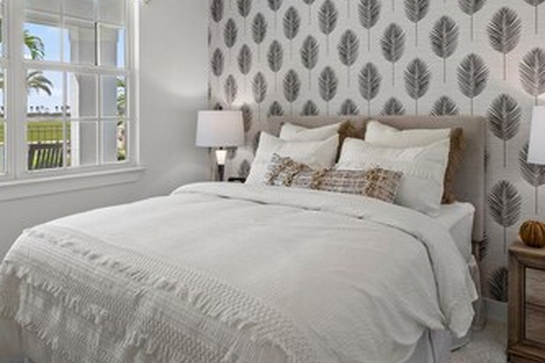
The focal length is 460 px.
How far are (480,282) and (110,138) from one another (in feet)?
9.23

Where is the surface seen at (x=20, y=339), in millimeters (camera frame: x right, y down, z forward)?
(-1070, 656, 2029)

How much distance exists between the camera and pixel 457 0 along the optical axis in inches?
112

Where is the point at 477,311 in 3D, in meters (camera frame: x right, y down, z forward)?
(1.16, 0.72, 2.79)

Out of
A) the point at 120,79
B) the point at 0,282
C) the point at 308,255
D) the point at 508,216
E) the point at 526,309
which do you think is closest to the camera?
the point at 308,255

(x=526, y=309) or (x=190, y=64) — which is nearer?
(x=526, y=309)

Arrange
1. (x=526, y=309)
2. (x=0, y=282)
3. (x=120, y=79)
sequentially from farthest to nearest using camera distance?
(x=120, y=79) → (x=526, y=309) → (x=0, y=282)

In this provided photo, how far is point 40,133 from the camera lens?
3.15 metres

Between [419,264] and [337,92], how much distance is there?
1.87m

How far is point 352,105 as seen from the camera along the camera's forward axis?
3.41 m

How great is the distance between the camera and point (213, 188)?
2747 mm

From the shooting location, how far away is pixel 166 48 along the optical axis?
386 centimetres

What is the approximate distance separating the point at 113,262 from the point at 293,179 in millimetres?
1363

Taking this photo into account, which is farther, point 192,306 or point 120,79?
point 120,79

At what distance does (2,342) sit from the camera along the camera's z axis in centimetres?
206

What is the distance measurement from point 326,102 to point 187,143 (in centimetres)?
138

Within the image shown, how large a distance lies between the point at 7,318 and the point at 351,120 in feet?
7.76

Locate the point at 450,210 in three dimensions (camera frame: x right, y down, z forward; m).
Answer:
(0.99, 0.14, 2.64)

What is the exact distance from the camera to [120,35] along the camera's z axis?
3606 millimetres

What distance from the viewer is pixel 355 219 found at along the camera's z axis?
2135 mm

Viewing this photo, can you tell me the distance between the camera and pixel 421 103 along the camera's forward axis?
10.1 feet

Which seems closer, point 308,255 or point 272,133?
point 308,255

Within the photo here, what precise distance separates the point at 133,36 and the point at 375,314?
9.97ft
